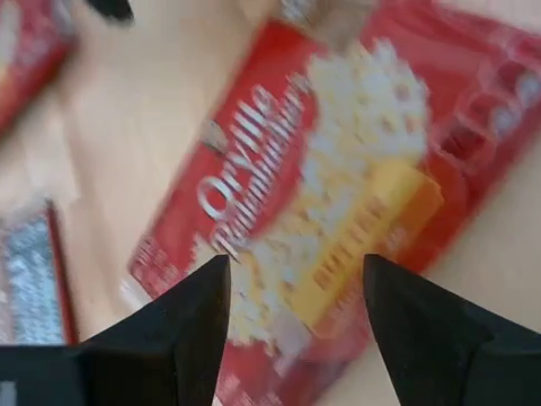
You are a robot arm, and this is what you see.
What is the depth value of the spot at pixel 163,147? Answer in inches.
about 7.2 inches
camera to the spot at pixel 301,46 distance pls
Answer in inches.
about 5.3 inches
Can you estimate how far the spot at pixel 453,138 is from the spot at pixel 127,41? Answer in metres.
about 0.178 metres
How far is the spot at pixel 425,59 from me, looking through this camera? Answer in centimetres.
about 11.0 centimetres
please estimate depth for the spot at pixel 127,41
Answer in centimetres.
about 20.1 centimetres
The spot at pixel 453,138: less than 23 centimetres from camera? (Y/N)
Y
